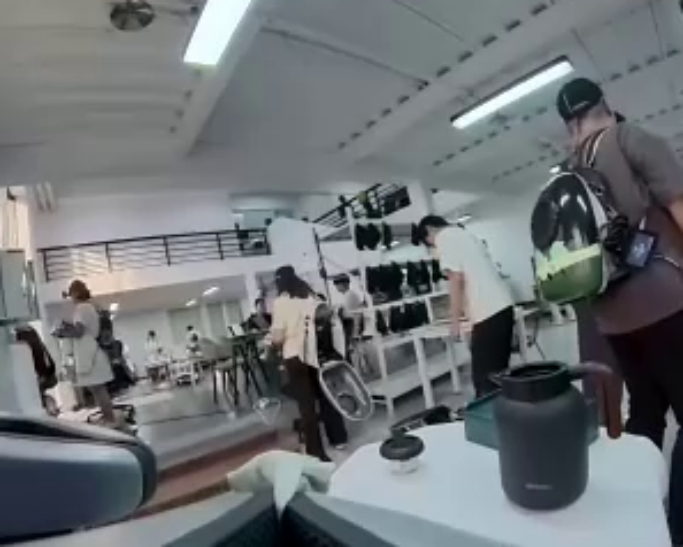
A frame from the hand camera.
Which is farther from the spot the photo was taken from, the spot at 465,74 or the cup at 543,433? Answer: It's the spot at 465,74.
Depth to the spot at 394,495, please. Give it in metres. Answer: I'd say 0.547 m.
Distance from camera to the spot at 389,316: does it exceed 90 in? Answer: Yes.
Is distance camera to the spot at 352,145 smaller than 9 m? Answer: Yes.
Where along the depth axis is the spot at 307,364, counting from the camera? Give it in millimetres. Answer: Maybe 2401 mm.
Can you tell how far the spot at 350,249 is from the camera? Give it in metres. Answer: It's about 3.387 m away.
